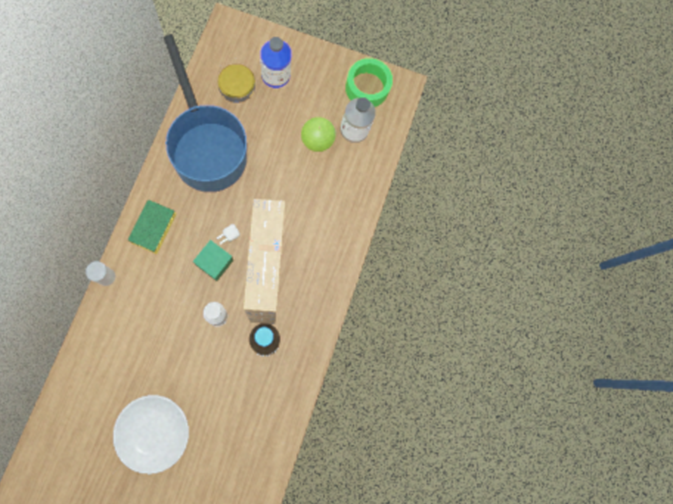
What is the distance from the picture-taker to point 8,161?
1173 mm

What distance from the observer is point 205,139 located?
54.78 inches

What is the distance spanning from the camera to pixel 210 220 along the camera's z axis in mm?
1363

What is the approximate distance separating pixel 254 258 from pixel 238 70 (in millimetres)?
554

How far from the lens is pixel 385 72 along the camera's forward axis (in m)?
1.417

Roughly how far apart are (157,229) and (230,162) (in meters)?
0.222

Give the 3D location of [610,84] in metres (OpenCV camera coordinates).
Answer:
(0.967, -0.597, 2.259)

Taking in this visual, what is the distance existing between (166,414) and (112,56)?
33.21 inches

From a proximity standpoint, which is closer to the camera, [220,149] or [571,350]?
[220,149]

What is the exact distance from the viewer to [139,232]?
4.297 ft

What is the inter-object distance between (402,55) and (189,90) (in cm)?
110.5

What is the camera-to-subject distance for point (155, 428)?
127.1 cm

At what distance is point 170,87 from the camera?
1.969 meters

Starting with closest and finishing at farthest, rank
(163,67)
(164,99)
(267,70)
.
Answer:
(267,70), (163,67), (164,99)

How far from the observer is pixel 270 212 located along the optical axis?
1069 mm

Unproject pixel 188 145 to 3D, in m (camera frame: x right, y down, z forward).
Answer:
(-0.335, -0.241, 1.385)

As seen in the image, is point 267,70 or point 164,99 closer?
point 267,70

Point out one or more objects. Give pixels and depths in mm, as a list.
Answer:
- bottle (357, 120): 1319 mm
- box (264, 261): 1053 mm
- can (236, 83): 1390 mm
- bowl (151, 434): 1268 mm
